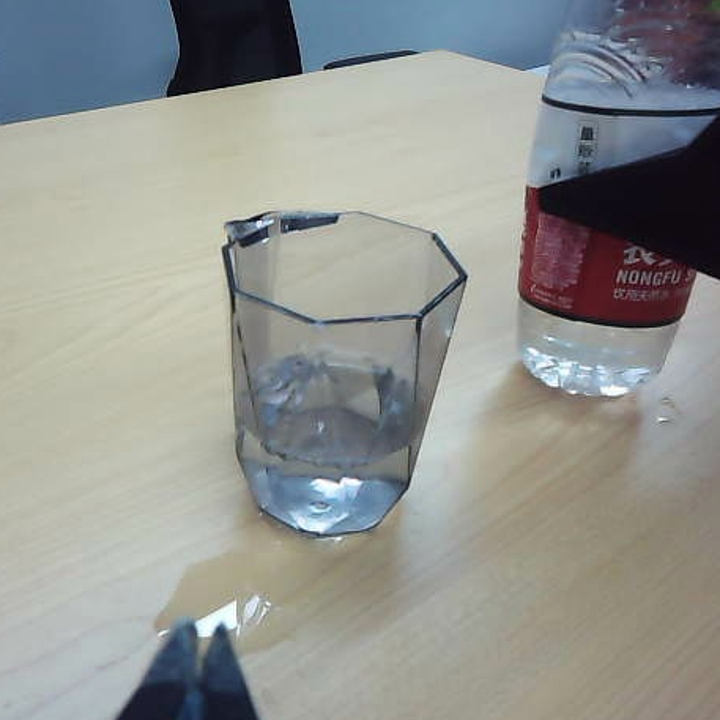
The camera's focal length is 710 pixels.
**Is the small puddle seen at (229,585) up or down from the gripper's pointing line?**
down

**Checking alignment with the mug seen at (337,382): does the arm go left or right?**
right

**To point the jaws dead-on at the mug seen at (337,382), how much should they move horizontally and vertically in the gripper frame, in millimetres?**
right 29; down 35

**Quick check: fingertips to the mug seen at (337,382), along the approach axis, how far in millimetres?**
132

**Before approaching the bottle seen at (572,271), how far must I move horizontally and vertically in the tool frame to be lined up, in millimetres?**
right 132; down 31

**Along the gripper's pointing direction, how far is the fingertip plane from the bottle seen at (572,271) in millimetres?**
217

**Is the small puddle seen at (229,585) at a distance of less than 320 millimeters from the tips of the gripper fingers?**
Yep.

